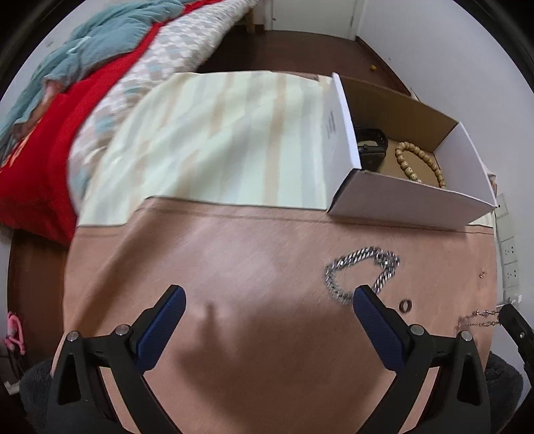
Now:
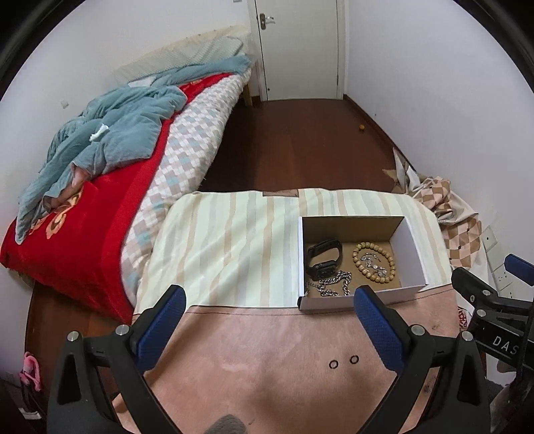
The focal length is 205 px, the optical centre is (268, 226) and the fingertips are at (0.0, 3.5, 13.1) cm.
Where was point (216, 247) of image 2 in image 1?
[200, 119]
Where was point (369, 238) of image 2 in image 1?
[414, 140]
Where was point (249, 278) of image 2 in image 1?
[247, 157]
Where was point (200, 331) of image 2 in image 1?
[161, 243]
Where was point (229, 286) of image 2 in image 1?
[212, 165]
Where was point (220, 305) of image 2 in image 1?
[195, 198]
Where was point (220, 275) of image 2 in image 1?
[199, 151]
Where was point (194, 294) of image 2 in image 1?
[155, 181]
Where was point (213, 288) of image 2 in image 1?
[185, 169]
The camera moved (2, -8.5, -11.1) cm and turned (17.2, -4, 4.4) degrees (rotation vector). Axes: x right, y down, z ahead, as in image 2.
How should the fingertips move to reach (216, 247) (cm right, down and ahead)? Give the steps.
In image 1: (200, 119)
Lens distortion: too large to triangulate
Depth by eye: about 34.3 cm
Right of the camera: about -9.0 cm
Down from the camera: about 3.5 cm
From the fingertips = (right, down, depth) - fingertips = (-9.0, 3.5, 34.3) - (0.0, 3.5, 13.1) = (-9.0, 0.0, 21.2) cm
Between the fingers? no
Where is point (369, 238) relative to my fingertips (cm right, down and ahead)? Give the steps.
In image 1: (414, 140)
Lens distortion: too large to triangulate
Depth by eye: about 31.8 cm
Right of the camera: about 17.2 cm
Down from the camera: about 2.1 cm
From the fingertips = (right, down, depth) - fingertips = (17.2, 2.1, 31.8) - (0.0, 3.5, 13.1) = (17.2, -1.4, 18.7) cm
Between the fingers? no
